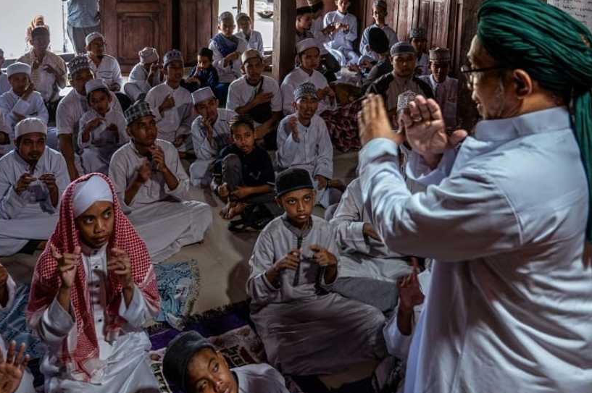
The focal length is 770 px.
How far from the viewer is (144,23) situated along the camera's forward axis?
1222 cm

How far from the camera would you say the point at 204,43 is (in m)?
12.7

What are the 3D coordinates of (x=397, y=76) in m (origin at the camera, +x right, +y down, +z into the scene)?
(1.03, -1.22, 7.96)

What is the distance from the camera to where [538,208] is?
1.71 meters

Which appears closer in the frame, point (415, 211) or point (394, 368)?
point (415, 211)

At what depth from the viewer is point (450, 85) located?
8.77 meters

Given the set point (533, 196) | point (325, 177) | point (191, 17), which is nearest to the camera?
point (533, 196)

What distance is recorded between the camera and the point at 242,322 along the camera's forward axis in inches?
190

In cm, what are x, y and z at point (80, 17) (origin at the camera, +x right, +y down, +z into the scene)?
(-329, -274, 1169)

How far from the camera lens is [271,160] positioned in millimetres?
7098

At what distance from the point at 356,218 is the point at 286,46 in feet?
13.3

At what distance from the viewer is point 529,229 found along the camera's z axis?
171 centimetres

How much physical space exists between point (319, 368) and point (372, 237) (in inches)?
44.3

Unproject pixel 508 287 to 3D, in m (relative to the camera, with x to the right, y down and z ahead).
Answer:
(0.49, 0.21, 1.82)

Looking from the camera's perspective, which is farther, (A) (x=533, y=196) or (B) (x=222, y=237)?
(B) (x=222, y=237)

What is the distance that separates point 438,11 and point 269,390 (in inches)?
347

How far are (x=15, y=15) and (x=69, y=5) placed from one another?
460 cm

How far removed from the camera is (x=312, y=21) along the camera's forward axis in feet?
38.4

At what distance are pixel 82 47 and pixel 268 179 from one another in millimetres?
6758

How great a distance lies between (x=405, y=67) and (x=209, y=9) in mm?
5775

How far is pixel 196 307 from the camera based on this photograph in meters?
5.03

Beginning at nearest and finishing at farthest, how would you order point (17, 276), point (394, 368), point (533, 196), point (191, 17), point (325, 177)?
point (533, 196)
point (394, 368)
point (17, 276)
point (325, 177)
point (191, 17)

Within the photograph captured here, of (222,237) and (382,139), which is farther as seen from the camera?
(222,237)
